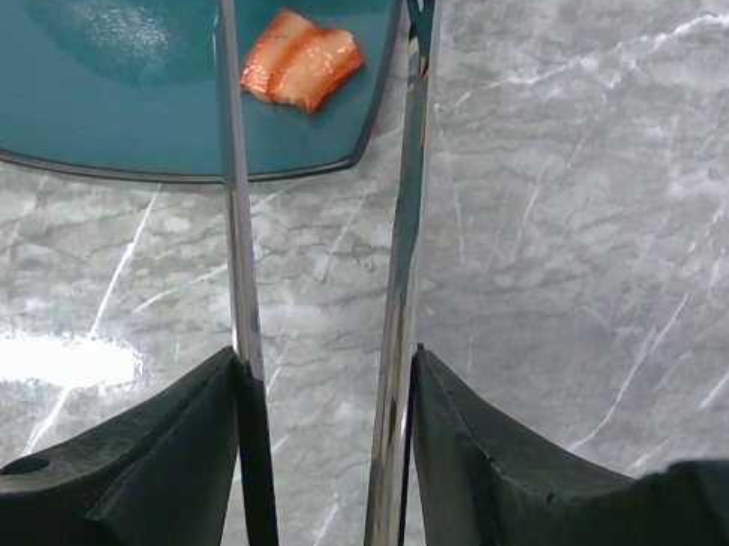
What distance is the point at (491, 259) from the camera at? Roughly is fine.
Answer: 0.26 metres
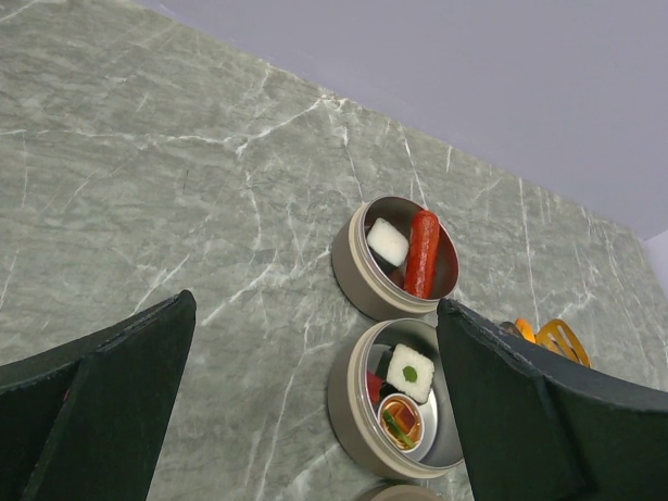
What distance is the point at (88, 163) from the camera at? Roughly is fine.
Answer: 0.33 metres
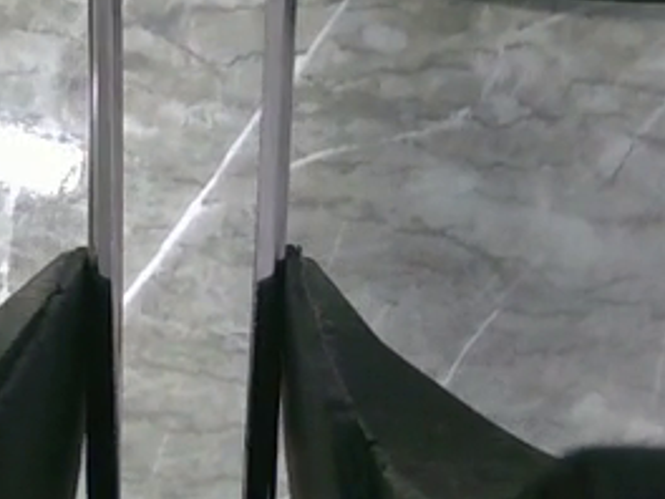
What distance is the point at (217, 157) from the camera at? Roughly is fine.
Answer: 0.24 metres
